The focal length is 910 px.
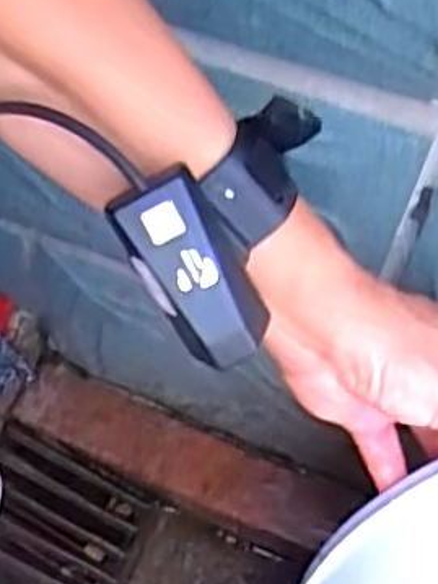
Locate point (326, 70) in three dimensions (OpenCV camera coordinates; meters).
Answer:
(0.049, -0.102, 0.422)

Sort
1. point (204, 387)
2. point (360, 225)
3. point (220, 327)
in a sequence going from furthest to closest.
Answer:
point (204, 387), point (360, 225), point (220, 327)

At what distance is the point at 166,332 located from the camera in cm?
64.8

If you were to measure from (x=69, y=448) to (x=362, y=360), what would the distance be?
40.6 centimetres

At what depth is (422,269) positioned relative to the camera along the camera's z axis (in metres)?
0.488

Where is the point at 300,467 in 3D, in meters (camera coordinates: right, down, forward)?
(0.063, 0.138, 0.723)

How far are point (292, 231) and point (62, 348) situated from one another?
0.414 m

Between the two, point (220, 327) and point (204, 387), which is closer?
point (220, 327)

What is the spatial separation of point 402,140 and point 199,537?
1.354ft

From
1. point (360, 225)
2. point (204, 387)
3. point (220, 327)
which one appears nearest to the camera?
point (220, 327)

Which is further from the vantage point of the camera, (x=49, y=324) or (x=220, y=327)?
(x=49, y=324)

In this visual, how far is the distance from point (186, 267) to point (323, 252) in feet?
0.246

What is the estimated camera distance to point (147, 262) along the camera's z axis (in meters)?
0.317

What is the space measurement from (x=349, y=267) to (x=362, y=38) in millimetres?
103

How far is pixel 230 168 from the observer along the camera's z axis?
0.345 meters

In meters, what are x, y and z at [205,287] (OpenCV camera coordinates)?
(-0.005, -0.002, 0.318)

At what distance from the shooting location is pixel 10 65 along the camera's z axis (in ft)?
1.031

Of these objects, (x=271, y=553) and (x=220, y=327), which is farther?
(x=271, y=553)

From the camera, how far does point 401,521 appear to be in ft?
1.443

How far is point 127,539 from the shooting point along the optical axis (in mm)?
726

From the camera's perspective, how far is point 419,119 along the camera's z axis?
42.6 cm

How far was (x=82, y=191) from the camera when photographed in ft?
1.148

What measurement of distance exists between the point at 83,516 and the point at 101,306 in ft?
0.609
